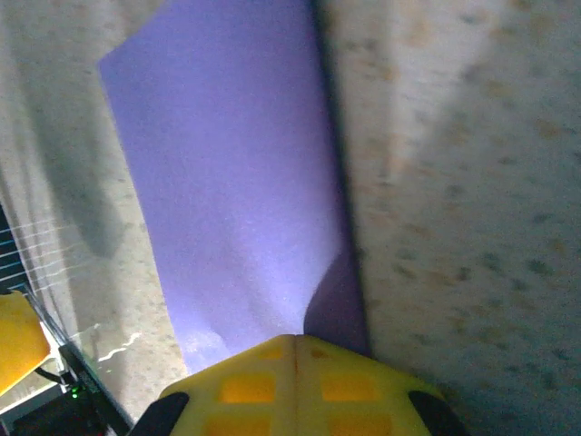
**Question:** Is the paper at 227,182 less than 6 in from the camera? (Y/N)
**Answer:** Y

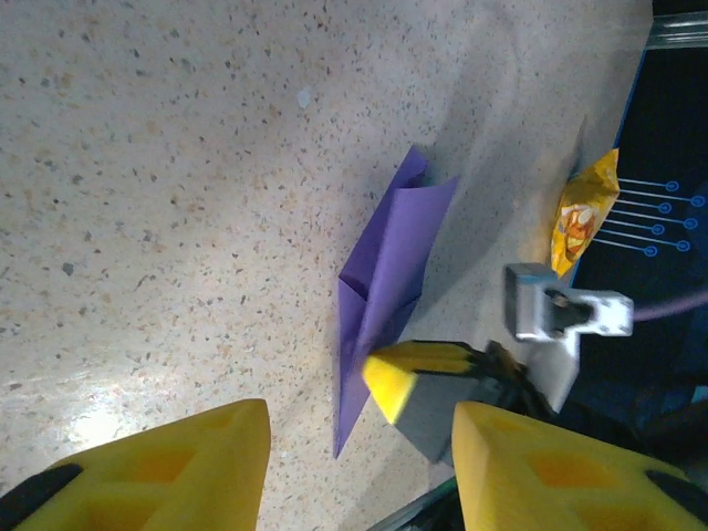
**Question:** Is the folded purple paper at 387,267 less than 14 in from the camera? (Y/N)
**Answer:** Y

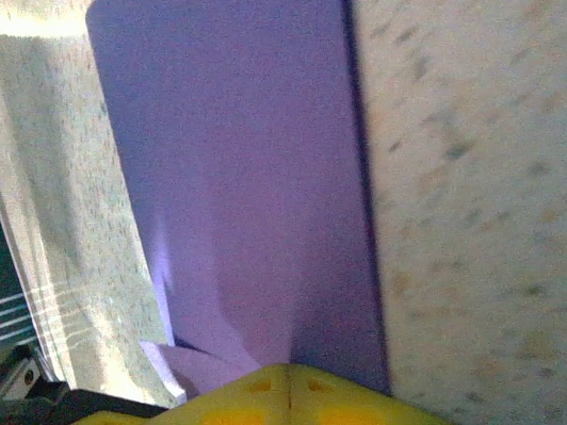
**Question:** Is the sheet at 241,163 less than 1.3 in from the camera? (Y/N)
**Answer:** N

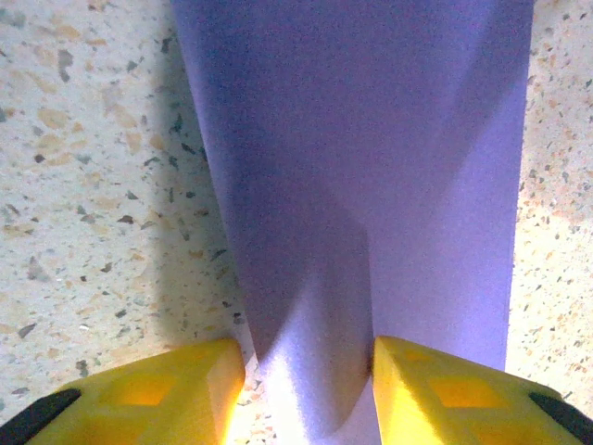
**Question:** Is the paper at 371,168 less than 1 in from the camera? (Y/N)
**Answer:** N

